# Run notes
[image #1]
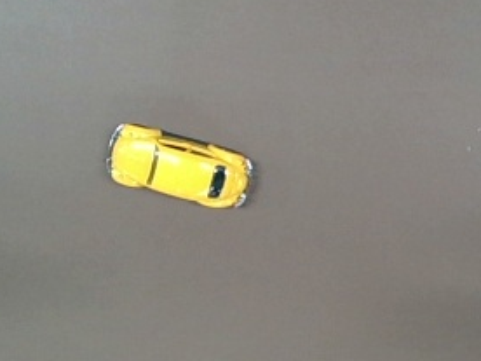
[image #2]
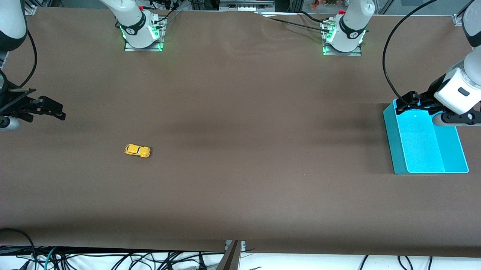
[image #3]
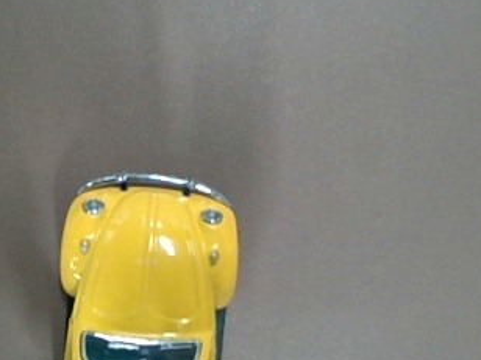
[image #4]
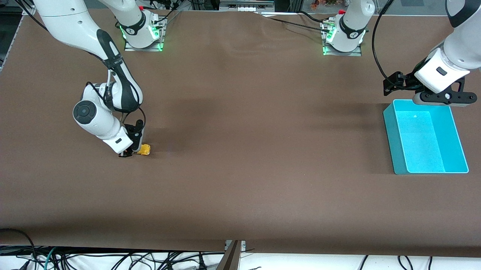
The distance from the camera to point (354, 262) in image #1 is 540 mm.
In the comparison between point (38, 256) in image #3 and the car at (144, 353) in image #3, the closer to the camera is the car at (144, 353) in image #3.
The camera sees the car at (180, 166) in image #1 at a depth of 506 mm.
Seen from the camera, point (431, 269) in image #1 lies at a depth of 533 mm.
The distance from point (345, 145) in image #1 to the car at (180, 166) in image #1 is 130 mm.
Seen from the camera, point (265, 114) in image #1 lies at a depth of 530 mm.
